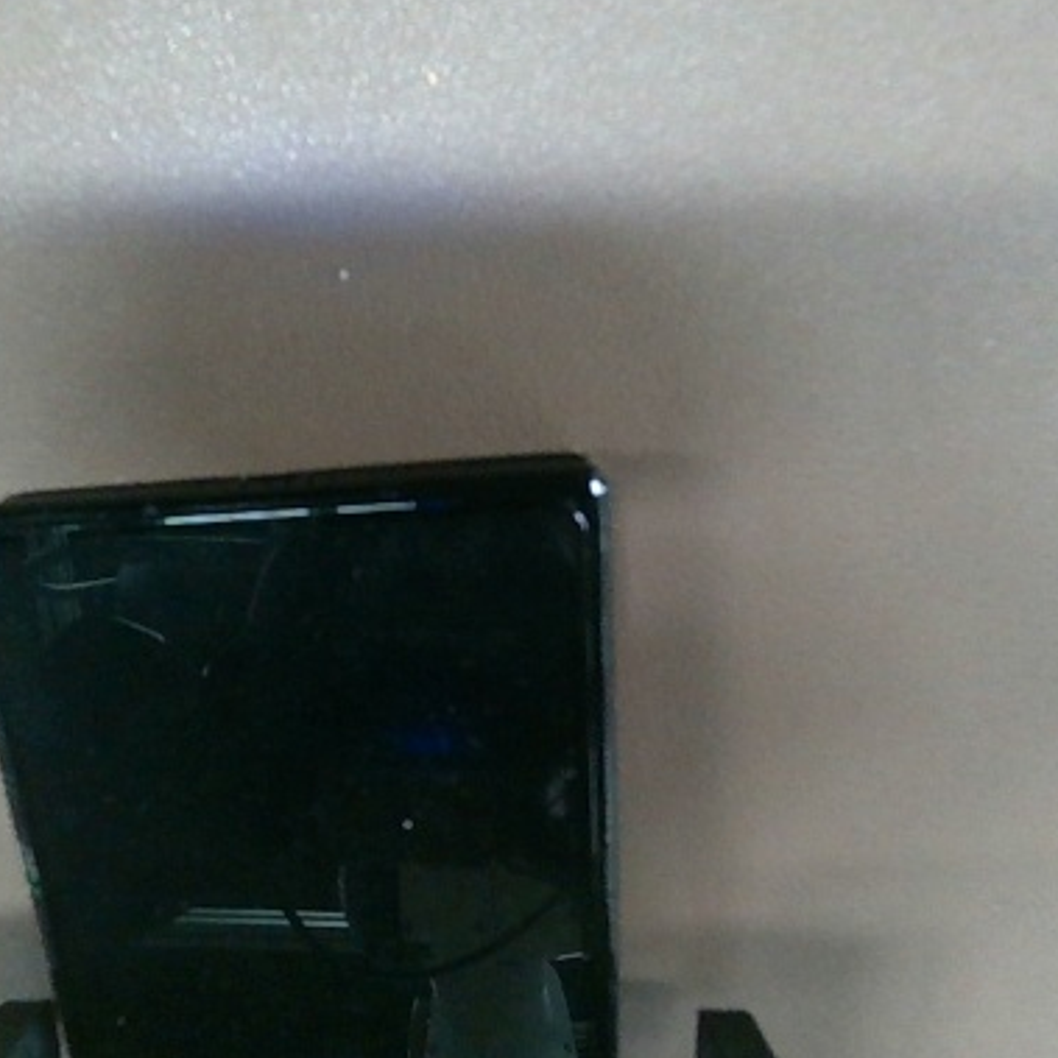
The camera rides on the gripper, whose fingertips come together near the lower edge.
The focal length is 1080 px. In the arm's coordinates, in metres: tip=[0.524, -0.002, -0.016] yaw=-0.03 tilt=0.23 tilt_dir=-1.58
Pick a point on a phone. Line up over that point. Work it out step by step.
Phone: at (300, 704)
Going straight down, the gripper lands at: (388, 1034)
Offset right in the picture ≈ -0.007 m
Offset up in the picture ≈ 0.064 m
Picture right, in the arm's axes = (cos(yaw), sin(yaw)) = (cos(-0.03), sin(-0.03)) = (1.000, -0.030)
Picture up, in the arm's axes = (-sin(yaw), cos(yaw)) = (0.030, 1.000)
Move = offset right * picture right + offset up * picture up = -0.007 * (1.000, -0.030) + 0.064 * (0.030, 1.000) = (-0.005, 0.064) m
Target = tip + move = (0.524, -0.002) + (-0.005, 0.064) = (0.519, 0.062) m
Length of the move = sqrt((-0.005)^2 + 0.064^2) = 0.064 m
Already lined up (within 0.02 m)? 0.064 >= 0.02, so no
